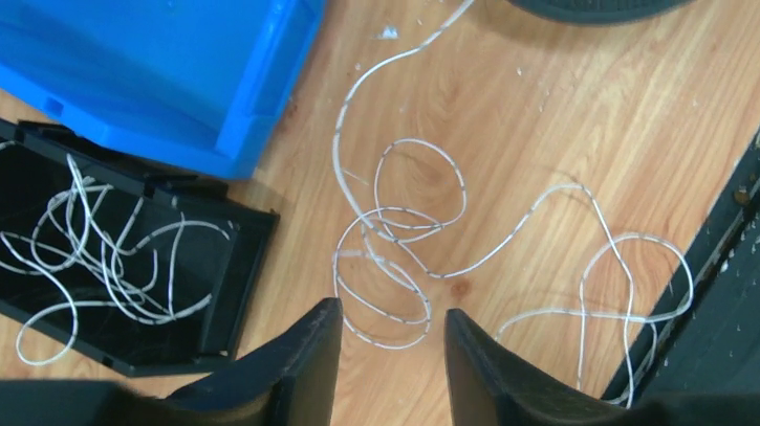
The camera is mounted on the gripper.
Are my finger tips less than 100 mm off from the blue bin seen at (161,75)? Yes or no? No.
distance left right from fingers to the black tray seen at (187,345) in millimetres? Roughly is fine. Left: 141 mm.
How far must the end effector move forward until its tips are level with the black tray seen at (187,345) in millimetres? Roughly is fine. Roughly 65 mm.
